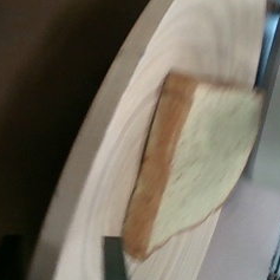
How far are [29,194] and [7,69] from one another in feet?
0.215

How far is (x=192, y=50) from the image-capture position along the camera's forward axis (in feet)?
0.826

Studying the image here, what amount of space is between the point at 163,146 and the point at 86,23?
0.073 meters

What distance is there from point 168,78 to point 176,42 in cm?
1.9

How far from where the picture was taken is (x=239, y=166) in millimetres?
353

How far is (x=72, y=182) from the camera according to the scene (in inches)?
5.31

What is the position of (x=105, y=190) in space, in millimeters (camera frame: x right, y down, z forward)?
(-16, 23, 207)

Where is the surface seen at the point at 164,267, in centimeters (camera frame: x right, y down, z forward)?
(1.6, 8.9, 33.0)

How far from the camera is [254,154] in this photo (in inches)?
20.96

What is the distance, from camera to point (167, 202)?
0.837 ft

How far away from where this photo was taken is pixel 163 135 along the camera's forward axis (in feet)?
0.772

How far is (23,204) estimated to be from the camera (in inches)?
8.42

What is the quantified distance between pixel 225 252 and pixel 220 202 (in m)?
0.326

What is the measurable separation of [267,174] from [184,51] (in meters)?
0.330

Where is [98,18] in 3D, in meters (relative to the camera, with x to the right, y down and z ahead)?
(-0.021, -0.061, 0.225)

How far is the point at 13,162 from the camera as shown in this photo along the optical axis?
199mm

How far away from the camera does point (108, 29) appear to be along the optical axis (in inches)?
9.29

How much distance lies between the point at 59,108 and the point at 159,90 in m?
0.051
